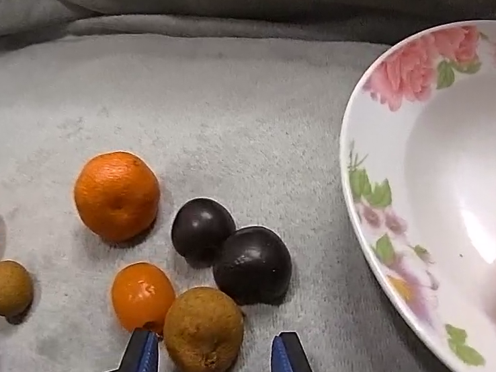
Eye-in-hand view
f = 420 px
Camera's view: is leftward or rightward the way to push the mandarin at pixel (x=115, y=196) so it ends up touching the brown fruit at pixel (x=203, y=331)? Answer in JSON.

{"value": "rightward"}

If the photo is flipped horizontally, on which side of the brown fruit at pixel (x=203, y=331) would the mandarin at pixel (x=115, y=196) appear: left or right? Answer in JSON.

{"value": "right"}

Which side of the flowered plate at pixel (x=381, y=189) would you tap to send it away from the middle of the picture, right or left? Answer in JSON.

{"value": "left"}

